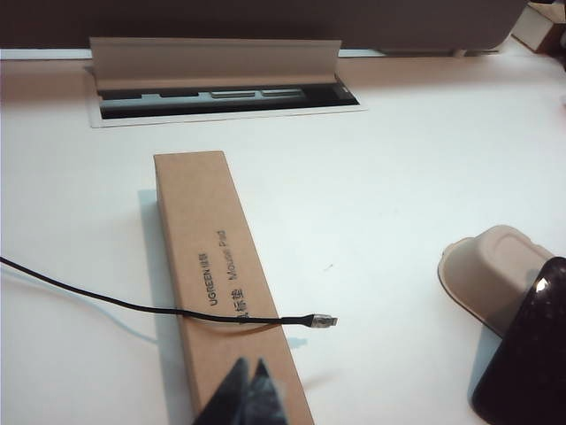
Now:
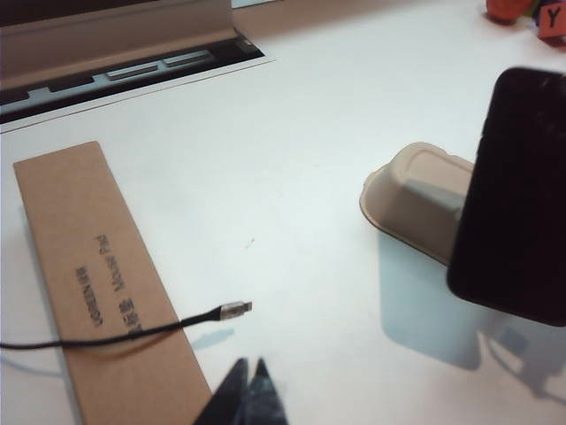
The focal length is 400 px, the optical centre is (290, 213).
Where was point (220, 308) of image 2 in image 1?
[313, 316]
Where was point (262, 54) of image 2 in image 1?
[356, 102]
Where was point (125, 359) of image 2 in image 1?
[233, 338]
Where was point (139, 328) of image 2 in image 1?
[246, 315]
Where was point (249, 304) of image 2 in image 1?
[335, 319]
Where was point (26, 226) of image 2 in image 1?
[142, 208]
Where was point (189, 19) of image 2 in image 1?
[299, 60]
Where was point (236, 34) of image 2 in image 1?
[336, 80]
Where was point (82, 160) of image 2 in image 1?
[210, 164]
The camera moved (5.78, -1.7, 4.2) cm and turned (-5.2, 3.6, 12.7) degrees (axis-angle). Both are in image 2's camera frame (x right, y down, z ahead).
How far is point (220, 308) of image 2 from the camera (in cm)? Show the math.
In image 1: (313, 316)
Lens distortion: small
Without the rotation = (313, 316) rotated by (5.2, -3.6, -12.7) degrees = (305, 273)
Parallax in x = 305 - 220 = 85 px
Pixels from centre = 305 - 290 = 15 px
Depth = (focal length · move right - pixels from centre · move ahead) / parallax = (400 · 5.78 - 15 · 4.2) / 85 = (2312 - 63) / 85 = 2249 / 85 = 26.5 cm
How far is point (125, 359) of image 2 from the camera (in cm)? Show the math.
In image 1: (233, 338)
Lens distortion: small
Without the rotation = (233, 338) rotated by (5.2, -3.6, -12.7) degrees = (234, 312)
Parallax in x = 234 - 125 = 109 px
Pixels from centre = 234 - 290 = -56 px
Depth = (focal length · move right - pixels from centre · move ahead) / parallax = (400 · 5.78 - (-56) · 4.2) / 109 = (2312 - (-235.2)) / 109 = 2547.2 / 109 = 23.4 cm
